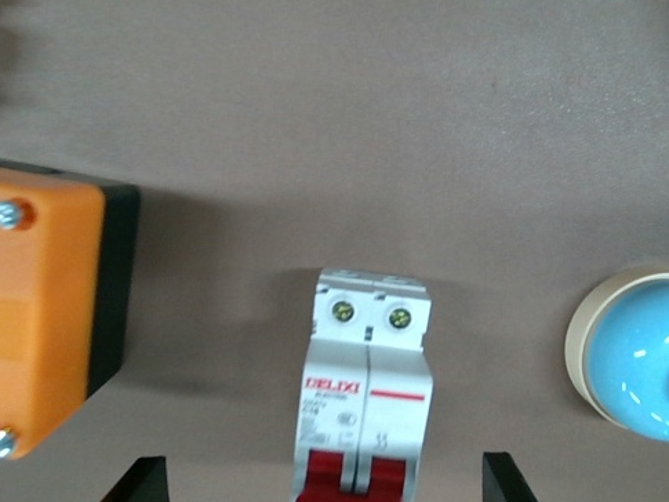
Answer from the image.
How far is the orange box at column 13, row 302 from the end effector fingertips? Reply in plain English.
Answer:
It measures 9.9 centimeters.
How far is the circuit breaker at column 366, row 396 from the end effector fingertips? Reply in plain English.
Answer:
It measures 3.5 centimeters.
How far is the blue dome button at column 666, row 359 from the end effector fingertips? Reply in plain English.
Answer:
It measures 11.5 centimeters.
